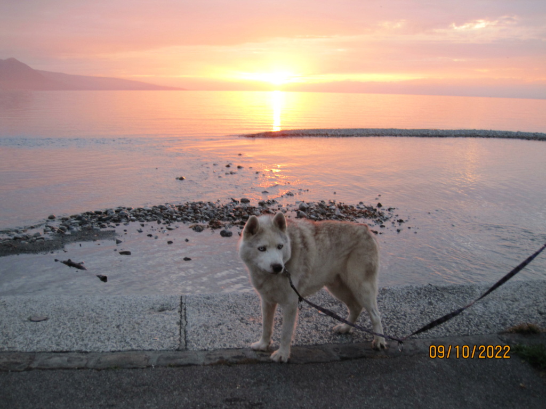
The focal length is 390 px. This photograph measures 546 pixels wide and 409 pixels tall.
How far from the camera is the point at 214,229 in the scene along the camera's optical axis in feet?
35.5

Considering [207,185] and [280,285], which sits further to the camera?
[207,185]

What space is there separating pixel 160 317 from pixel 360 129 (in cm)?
4099

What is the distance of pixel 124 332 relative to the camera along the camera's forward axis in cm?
426

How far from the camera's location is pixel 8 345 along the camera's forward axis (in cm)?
392

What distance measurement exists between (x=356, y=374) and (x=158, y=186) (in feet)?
44.1

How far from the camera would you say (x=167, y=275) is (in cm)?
786

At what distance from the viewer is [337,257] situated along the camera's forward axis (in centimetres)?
436

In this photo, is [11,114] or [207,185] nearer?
[207,185]

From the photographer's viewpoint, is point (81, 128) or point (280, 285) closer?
point (280, 285)

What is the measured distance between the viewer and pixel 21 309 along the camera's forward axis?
4.70m

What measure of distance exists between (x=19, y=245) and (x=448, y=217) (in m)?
12.4

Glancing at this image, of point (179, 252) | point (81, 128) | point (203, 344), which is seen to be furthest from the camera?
point (81, 128)

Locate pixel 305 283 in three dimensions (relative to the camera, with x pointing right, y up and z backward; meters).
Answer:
(0.35, -0.86, -4.21)

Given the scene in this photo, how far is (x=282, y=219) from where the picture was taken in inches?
155

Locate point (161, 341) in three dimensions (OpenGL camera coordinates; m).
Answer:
(-1.20, -1.47, -4.13)

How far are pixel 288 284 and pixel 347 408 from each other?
1.24 metres

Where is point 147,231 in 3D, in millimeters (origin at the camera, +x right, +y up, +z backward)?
(-3410, -731, -10477)

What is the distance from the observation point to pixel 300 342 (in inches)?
170

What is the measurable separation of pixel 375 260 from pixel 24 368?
12.0ft

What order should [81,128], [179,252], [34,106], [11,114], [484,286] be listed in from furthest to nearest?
[34,106] → [11,114] → [81,128] → [179,252] → [484,286]

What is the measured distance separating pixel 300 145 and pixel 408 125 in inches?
976

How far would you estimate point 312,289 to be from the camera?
4355mm
